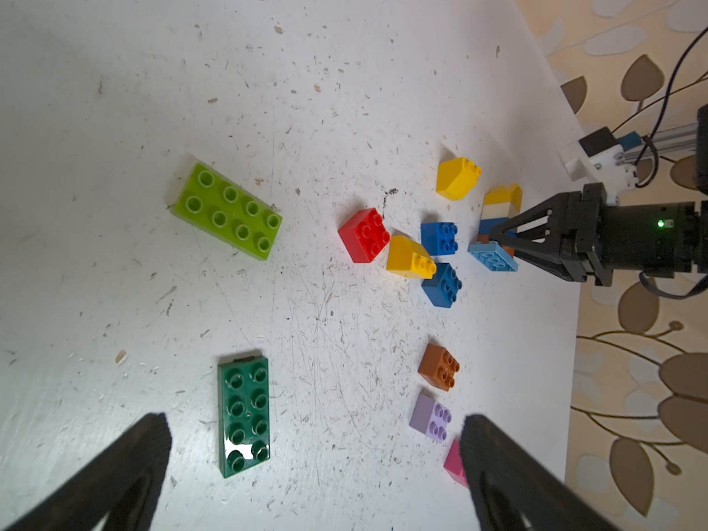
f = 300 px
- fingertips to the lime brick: 132 mm
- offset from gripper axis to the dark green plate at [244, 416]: 45 mm to the left, 82 mm down
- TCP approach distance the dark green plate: 68 mm
